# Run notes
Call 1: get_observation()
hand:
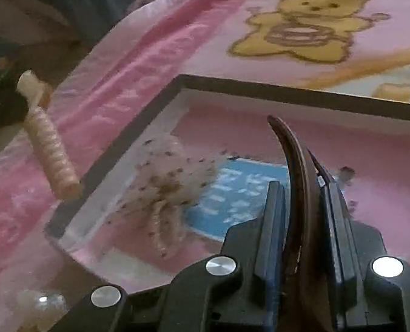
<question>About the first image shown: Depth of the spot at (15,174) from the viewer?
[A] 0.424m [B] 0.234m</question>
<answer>[A]</answer>
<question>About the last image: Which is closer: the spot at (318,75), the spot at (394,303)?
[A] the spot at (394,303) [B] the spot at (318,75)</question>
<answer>[A]</answer>
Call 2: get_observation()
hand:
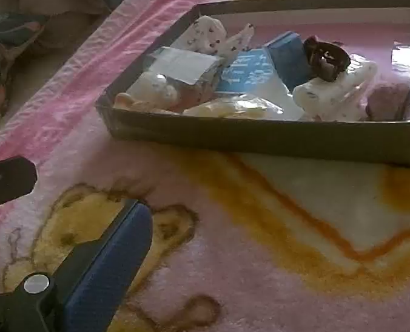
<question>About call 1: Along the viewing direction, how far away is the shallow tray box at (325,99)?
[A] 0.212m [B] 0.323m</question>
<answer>[B]</answer>
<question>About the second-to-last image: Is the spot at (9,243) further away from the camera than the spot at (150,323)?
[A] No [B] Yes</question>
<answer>[B]</answer>
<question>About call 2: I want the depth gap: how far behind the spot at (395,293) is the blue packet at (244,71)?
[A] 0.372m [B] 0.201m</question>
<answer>[B]</answer>
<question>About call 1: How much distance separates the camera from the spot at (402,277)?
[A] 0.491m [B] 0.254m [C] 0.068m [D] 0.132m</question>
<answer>[C]</answer>
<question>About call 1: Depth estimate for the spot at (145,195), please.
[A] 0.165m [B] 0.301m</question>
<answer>[B]</answer>
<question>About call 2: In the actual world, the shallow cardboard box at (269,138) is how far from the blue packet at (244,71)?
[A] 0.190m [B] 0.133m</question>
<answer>[B]</answer>
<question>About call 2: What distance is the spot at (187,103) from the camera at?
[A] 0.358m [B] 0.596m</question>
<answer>[A]</answer>
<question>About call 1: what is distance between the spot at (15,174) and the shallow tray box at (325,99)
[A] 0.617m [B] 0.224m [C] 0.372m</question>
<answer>[C]</answer>
